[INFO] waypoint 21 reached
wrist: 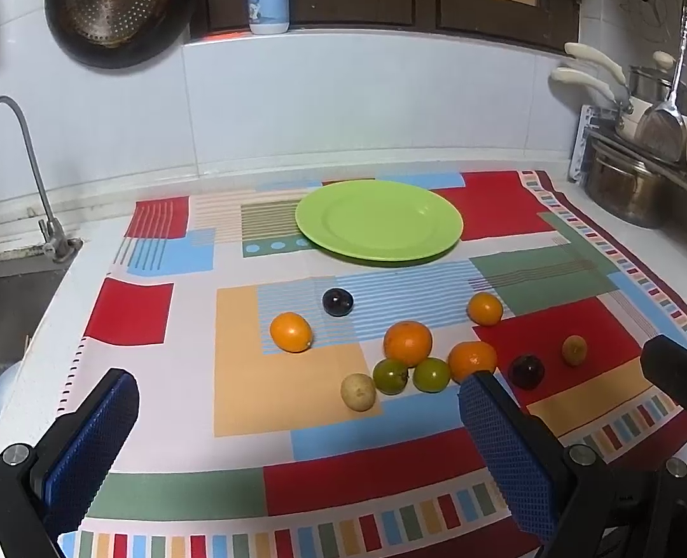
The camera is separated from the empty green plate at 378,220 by 20 in.
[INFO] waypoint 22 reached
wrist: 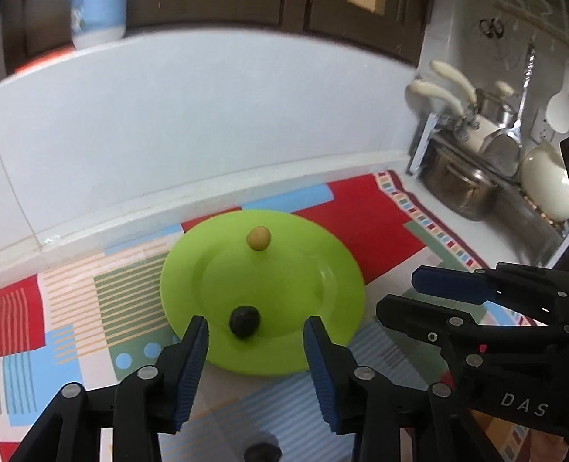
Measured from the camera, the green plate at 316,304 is 11 in away.
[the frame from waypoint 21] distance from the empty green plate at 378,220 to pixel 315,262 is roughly 5 in
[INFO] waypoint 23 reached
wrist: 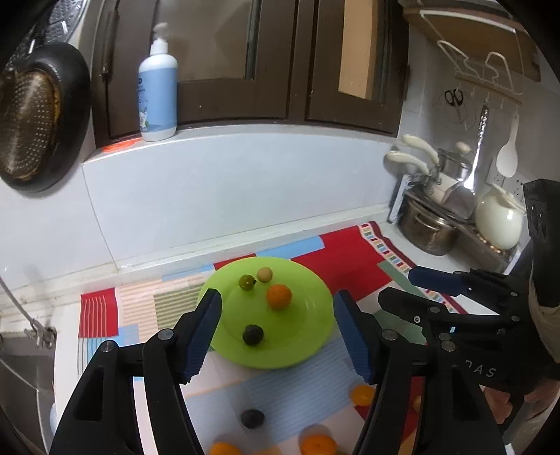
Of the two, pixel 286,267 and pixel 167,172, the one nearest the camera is pixel 167,172.
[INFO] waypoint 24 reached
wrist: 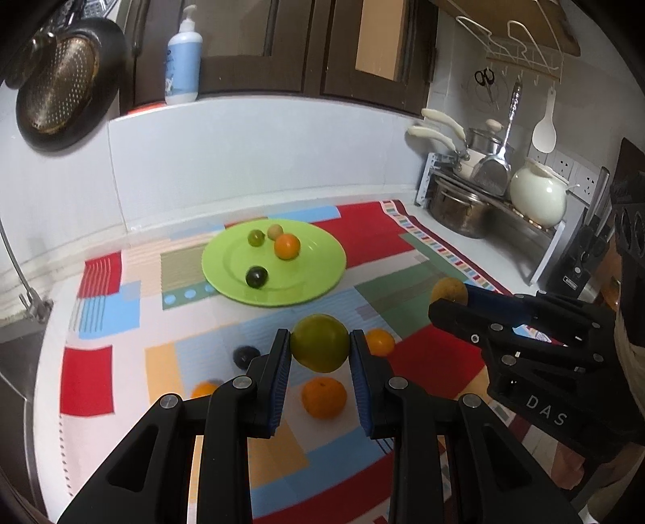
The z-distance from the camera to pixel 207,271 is 13 in.
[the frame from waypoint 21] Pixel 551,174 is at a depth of 27 in.
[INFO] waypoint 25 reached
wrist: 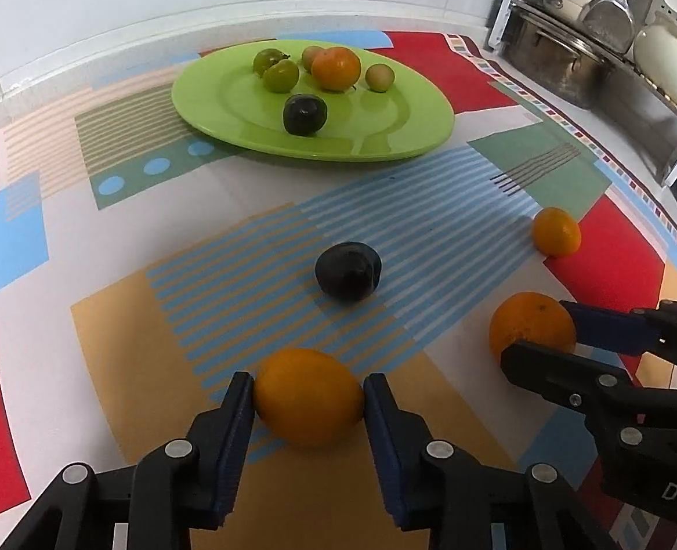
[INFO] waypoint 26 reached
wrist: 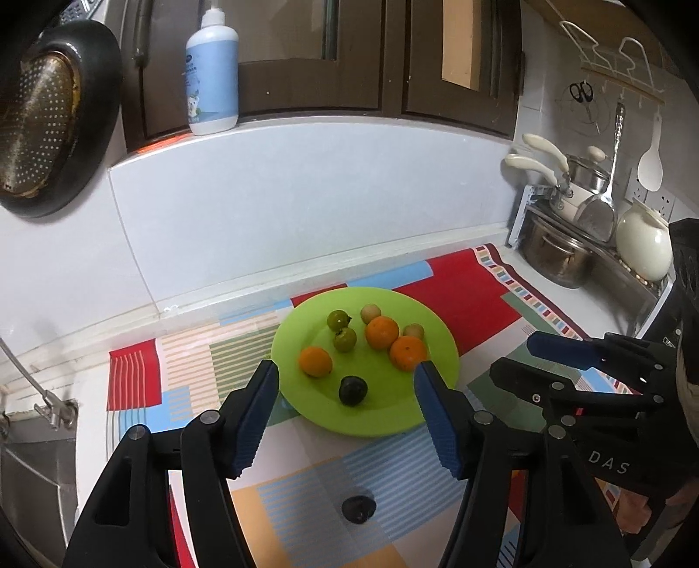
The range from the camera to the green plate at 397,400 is 10 in.
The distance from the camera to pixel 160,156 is 8 in.
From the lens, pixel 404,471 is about 8 in away.
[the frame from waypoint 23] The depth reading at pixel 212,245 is 15 in.
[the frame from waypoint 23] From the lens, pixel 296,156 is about 14 in away.
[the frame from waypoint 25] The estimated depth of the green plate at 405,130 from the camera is 9 in.
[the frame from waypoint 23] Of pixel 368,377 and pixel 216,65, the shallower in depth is pixel 368,377.
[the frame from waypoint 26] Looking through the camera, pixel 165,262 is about 11 in away.
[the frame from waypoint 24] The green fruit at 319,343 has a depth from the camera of 4 in.
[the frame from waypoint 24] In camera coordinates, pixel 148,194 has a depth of 13 in.
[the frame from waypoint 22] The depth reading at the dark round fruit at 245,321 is 9 in.
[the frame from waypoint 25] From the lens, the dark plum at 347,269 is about 6 in away.
